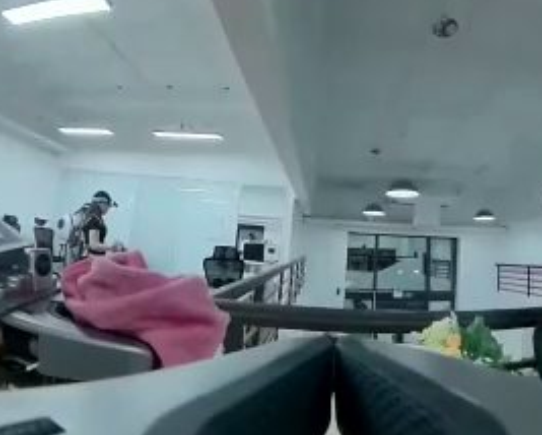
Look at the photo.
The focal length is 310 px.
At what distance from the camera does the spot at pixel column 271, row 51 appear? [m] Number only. 1.371
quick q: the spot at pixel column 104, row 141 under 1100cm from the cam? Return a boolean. true
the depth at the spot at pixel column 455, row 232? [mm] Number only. 6108
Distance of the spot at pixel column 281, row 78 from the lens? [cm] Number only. 167.0
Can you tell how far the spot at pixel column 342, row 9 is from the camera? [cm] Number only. 245.2
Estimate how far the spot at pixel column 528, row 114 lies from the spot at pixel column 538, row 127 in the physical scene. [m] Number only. 0.459
